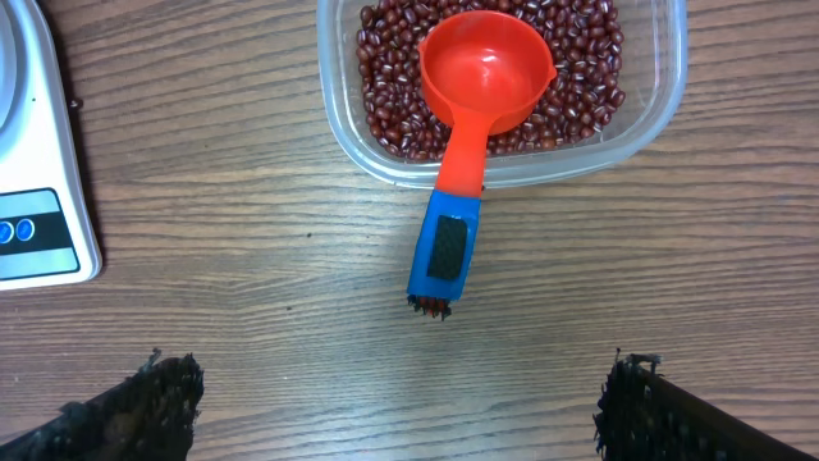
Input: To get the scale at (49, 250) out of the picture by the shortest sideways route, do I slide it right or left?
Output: left
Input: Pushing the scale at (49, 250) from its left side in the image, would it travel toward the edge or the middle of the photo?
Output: the middle
